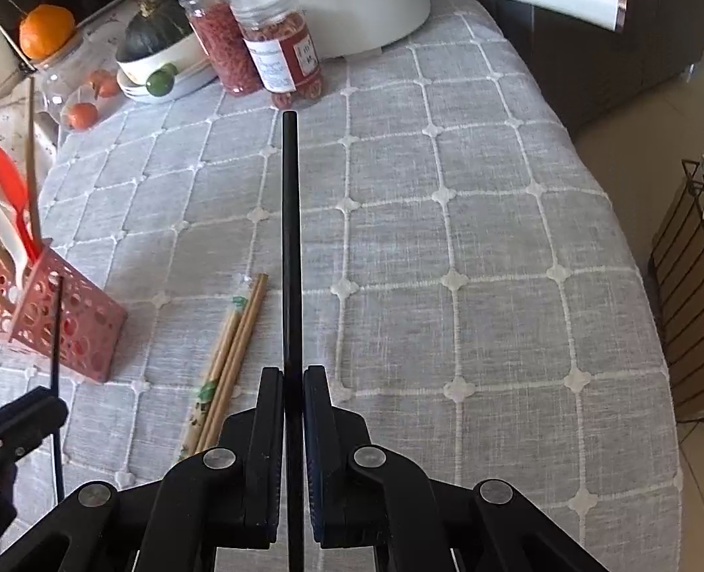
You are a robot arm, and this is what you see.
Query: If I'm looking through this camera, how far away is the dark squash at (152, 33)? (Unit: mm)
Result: 361 mm.
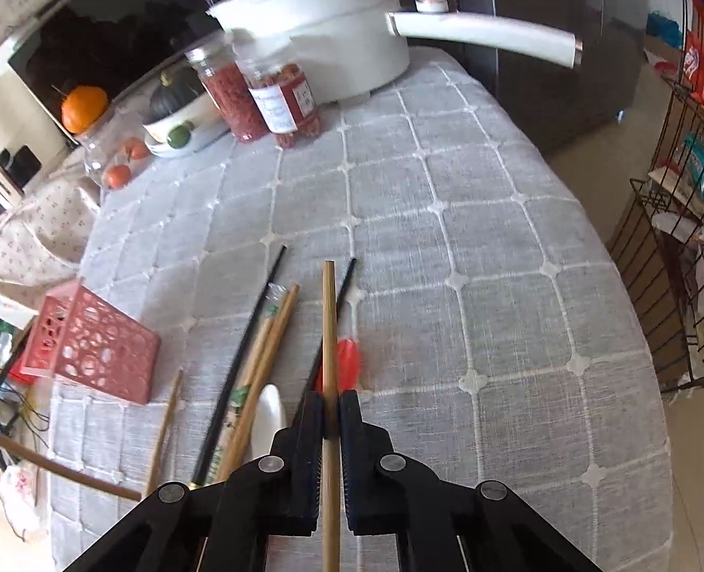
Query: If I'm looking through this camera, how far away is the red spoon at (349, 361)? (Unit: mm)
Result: 194 mm.
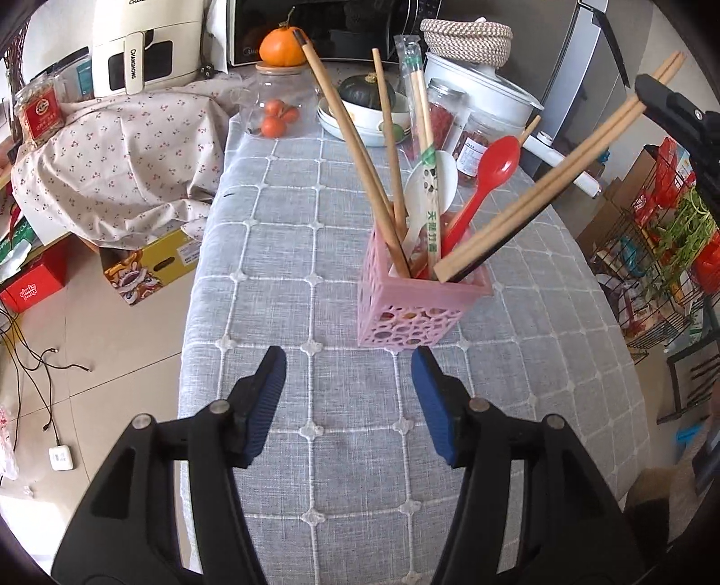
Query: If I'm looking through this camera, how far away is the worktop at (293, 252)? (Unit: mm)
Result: 278 mm.
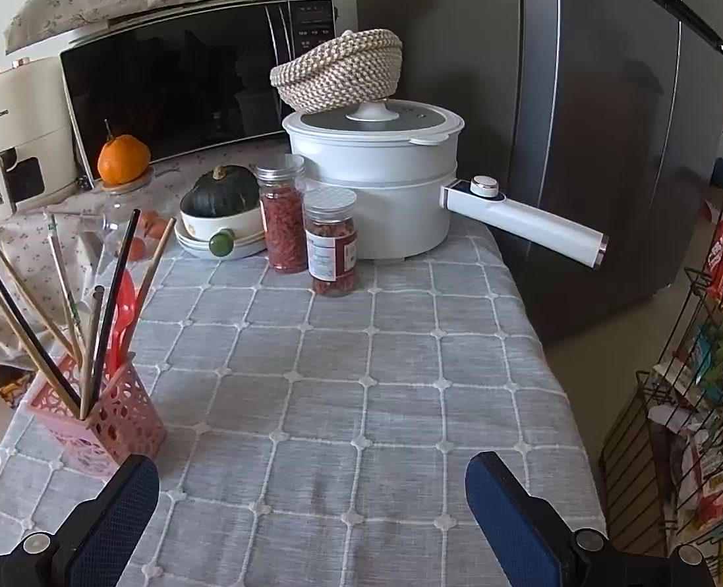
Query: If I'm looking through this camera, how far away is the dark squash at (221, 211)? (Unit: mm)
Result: 525 mm.
